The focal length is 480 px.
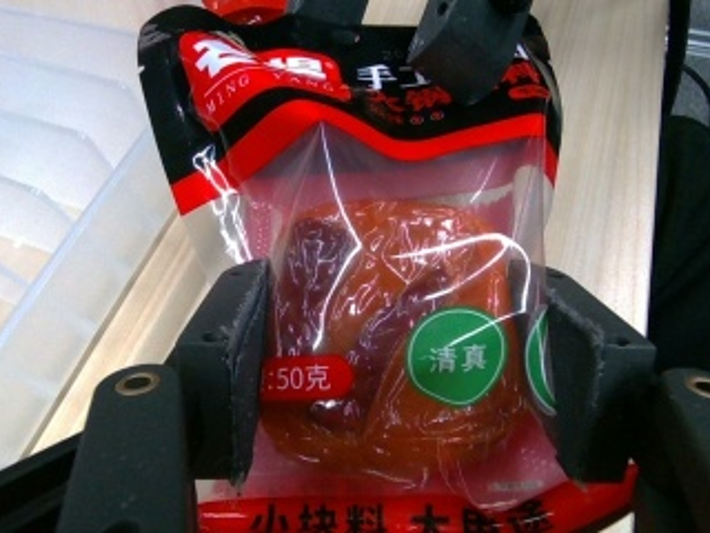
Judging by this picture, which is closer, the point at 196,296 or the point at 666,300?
the point at 196,296

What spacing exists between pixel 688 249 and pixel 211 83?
0.889 feet

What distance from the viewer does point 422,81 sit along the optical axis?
105 millimetres

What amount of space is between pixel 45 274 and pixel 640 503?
164 mm

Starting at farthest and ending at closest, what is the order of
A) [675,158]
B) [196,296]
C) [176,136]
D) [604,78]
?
[675,158], [604,78], [196,296], [176,136]

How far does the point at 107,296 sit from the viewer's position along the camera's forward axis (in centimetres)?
18.6

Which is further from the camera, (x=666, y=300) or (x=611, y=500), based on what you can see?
(x=666, y=300)

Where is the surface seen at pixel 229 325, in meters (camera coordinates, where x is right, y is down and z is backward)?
(-0.019, 0.009, -0.072)

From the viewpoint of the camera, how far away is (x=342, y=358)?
0.271 ft

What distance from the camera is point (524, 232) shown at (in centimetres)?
9.2

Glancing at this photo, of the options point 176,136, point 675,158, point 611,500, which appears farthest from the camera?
point 675,158

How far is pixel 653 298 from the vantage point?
9.94 inches

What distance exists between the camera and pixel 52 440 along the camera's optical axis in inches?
6.92

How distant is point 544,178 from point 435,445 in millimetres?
56

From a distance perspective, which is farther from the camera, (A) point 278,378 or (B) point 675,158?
(B) point 675,158

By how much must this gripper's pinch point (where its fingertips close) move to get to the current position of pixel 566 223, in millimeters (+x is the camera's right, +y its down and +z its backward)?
(80, -25, -90)

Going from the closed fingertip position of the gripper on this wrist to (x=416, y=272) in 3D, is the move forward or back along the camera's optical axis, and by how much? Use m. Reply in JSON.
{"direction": "back", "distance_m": 0.028}

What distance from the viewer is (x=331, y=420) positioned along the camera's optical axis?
0.267 ft

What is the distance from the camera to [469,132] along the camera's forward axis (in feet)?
0.31

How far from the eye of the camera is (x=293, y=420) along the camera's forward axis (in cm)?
8.2

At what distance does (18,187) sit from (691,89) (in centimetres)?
124.2

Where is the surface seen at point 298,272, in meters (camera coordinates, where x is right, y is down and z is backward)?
(-0.010, 0.001, -0.088)

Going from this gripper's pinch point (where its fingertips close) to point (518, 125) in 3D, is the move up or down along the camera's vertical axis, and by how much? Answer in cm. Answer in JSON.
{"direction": "up", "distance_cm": 3.4}

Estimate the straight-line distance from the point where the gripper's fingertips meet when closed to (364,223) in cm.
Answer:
3.0

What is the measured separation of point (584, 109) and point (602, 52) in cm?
4.4

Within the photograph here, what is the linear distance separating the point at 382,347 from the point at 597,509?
4.2 cm

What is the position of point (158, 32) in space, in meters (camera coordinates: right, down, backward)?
(-0.044, -0.052, -0.105)
